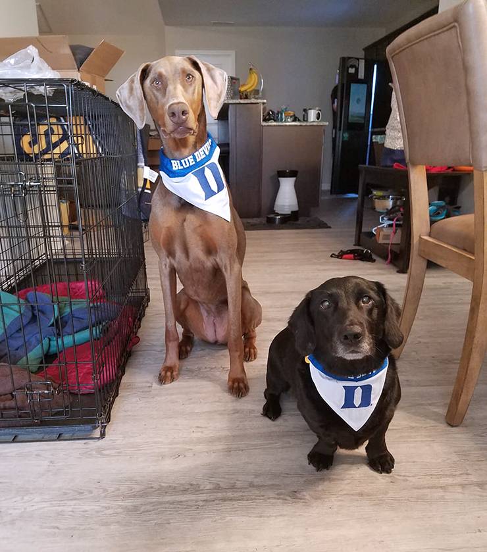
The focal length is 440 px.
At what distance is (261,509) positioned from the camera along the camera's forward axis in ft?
3.53

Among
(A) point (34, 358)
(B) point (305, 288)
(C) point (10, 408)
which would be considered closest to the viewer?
(C) point (10, 408)

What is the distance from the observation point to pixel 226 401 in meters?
1.54

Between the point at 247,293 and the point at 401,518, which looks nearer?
the point at 401,518

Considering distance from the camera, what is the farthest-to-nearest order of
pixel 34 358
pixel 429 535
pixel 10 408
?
pixel 34 358 > pixel 10 408 > pixel 429 535

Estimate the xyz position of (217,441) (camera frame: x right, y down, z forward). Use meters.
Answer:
(-0.08, 0.50, 1.33)

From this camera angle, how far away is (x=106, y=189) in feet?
5.58

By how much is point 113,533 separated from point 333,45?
335 inches

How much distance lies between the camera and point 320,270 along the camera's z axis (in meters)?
3.06

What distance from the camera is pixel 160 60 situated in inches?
58.7

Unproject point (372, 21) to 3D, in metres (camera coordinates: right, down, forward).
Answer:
(2.17, -4.29, 7.36)

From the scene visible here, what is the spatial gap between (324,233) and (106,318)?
3.01 meters

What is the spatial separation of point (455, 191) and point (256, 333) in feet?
7.41

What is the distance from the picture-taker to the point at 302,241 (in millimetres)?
3998

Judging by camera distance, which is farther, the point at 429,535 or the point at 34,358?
the point at 34,358

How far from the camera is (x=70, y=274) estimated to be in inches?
107

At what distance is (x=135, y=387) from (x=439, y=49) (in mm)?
1498

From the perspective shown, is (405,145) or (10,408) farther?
(405,145)

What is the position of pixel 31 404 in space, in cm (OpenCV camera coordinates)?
(-66, 40, 136)

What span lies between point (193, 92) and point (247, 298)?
32.0 inches

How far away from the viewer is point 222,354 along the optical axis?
1.91 metres

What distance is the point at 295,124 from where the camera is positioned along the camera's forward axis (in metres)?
5.10

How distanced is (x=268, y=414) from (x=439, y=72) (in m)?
1.19
